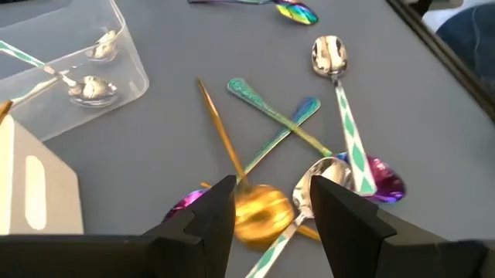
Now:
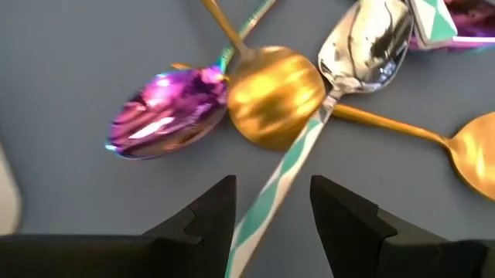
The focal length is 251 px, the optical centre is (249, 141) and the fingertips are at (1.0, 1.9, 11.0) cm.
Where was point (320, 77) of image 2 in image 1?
[291, 205]
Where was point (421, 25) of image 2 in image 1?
[355, 182]
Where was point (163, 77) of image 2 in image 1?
[196, 192]
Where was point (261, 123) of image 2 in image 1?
[251, 230]
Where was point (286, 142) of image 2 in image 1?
[264, 247]
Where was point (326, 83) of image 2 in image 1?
[295, 209]
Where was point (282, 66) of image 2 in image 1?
[267, 197]
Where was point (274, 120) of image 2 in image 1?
[259, 228]
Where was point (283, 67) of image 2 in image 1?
[268, 197]
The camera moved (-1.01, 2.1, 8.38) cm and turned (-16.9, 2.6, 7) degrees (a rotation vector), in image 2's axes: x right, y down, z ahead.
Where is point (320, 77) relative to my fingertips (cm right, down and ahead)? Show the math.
Match in image 1: (291, 205)
Lens distortion: small
With the camera's turn undone = (291, 205) rotated by (16.9, -2.6, -7) degrees = (281, 125)
Shift in y = 125 − 77 = 48 px
Pixels from centre = 125 − 141 = -16 px
Depth = (focal length × move down − pixels from centre × move ahead) / shift = (251 × 2.1 − (-16) × 8.38) / 48 = (527.1 − (-134.08)) / 48 = 661.18 / 48 = 13.8 cm
Right of the camera = (x − centre x) × depth / focal length = (320 − 249) × 13.8 / 251 = 3.9 cm
Down from the camera = (y − centre y) × depth / focal length = (77 − 141) × 13.8 / 251 = -3.5 cm
Offset = (right, down, depth) − fingertips = (3.9, -3.5, 13.8) − (1.0, 1.9, 11.0) = (2.9, -5.4, 2.8) cm
Would closing now pinch that exact spot? no
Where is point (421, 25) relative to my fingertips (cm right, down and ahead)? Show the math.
Match in image 1: (355, 182)
Lens distortion: small
With the camera's turn undone = (355, 182) rotated by (16.9, -2.6, -7) degrees = (342, 95)
Shift in x = 342 − 421 = -79 px
Pixels from centre = 342 − 249 = 93 px
Depth = (focal length × move right − pixels from centre × move ahead) / shift = (251 × (-1.01) − 93 × 8.38) / (-79) = (-253.51 − 779.34) / (-79) = -1032.85 / (-79) = 13.1 cm
Right of the camera = (x − centre x) × depth / focal length = (421 − 249) × 13.1 / 251 = 9.0 cm
Down from the camera = (y − centre y) × depth / focal length = (25 − 141) × 13.1 / 251 = -6.1 cm
Offset = (right, down, depth) − fingertips = (9.0, -6.1, 13.1) − (1.0, 1.9, 11.0) = (8.0, -8.0, 2.1) cm
Would closing now pinch that exact spot? no
